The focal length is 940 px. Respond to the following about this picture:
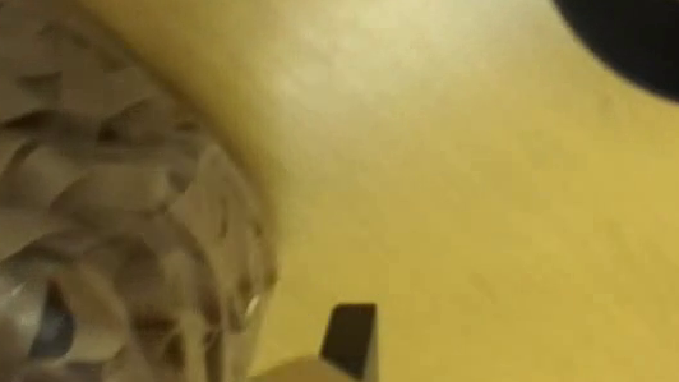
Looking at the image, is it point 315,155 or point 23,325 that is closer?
point 23,325

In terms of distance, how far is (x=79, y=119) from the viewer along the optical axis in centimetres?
28.9

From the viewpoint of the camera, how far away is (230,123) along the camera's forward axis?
0.369 meters

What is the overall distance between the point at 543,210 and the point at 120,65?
17.9cm

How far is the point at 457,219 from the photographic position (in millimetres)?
394

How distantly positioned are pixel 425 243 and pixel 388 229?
0.018 metres

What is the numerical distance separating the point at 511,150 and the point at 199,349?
0.544 ft

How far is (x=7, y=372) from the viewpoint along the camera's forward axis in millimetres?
216

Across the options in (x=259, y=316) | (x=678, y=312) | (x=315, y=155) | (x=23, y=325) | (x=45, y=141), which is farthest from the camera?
(x=678, y=312)

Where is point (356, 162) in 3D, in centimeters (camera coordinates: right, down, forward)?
(0.7, -1.1, 37.9)

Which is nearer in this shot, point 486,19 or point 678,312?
point 486,19

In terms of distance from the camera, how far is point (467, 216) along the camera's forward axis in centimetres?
39.4

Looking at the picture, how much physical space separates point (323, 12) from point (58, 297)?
0.499 feet

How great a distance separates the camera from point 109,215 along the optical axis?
0.268 metres

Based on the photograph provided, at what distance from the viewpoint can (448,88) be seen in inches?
14.16

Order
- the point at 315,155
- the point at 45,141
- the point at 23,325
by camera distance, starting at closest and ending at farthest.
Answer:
the point at 23,325 < the point at 45,141 < the point at 315,155

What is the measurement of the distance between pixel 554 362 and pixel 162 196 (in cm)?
23.6

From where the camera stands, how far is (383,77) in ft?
1.173

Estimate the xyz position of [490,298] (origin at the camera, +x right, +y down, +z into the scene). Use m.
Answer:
(0.069, 0.049, 0.419)

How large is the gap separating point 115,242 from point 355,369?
0.142 meters

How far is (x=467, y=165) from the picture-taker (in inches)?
14.93

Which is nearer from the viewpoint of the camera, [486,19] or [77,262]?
[77,262]

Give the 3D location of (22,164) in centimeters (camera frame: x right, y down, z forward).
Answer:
(-8.4, -0.7, 26.3)
